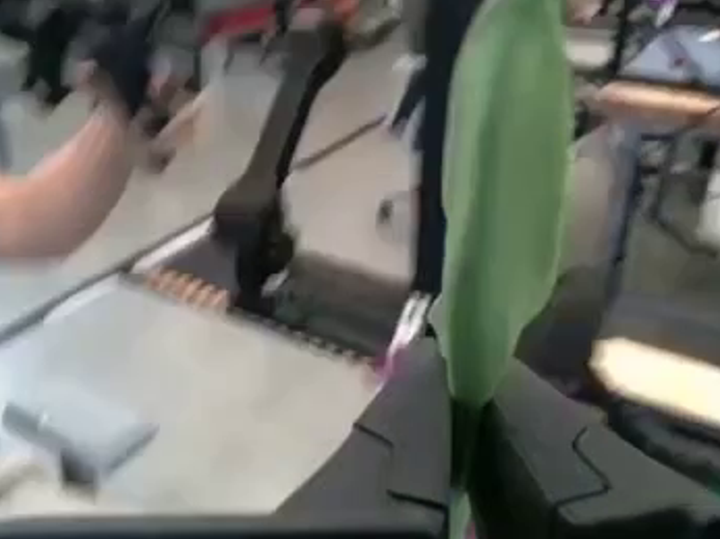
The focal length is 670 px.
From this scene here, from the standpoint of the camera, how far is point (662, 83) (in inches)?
71.01

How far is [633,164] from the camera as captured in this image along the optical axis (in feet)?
6.340

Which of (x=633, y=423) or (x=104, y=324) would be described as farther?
(x=104, y=324)

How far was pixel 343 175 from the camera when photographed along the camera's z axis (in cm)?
337.1

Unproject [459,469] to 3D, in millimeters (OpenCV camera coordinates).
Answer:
(13, 27, 90)

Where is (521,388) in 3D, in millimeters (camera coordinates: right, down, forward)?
(20, 15, 84)

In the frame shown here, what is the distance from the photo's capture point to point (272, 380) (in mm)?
2026

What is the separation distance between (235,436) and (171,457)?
173mm

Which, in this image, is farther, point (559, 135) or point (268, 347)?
point (268, 347)

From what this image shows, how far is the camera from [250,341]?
2204 millimetres

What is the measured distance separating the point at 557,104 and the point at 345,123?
394.6 cm

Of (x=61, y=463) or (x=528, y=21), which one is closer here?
(x=528, y=21)

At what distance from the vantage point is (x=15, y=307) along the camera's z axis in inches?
93.75

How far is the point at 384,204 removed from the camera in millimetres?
3064

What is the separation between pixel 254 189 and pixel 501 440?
2.372 feet

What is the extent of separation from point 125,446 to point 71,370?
1287mm

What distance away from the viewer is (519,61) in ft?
0.246
